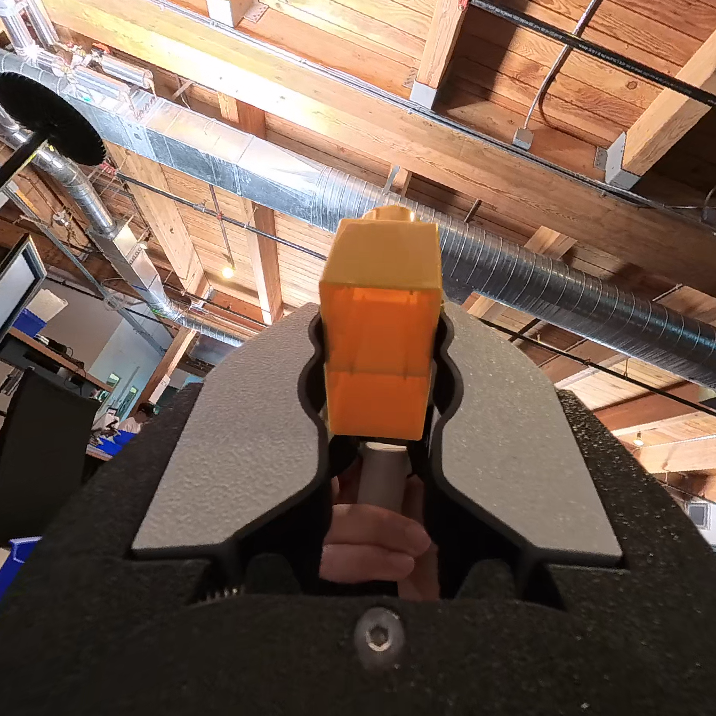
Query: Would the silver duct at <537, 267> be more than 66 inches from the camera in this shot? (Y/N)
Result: Y
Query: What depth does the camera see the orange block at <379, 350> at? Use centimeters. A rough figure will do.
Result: 12
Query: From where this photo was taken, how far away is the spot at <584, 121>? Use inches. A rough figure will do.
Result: 96
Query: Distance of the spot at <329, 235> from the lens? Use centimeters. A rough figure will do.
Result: 444
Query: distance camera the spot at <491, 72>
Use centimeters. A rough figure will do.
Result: 238
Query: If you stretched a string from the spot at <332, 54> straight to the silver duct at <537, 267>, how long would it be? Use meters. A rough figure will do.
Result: 1.83
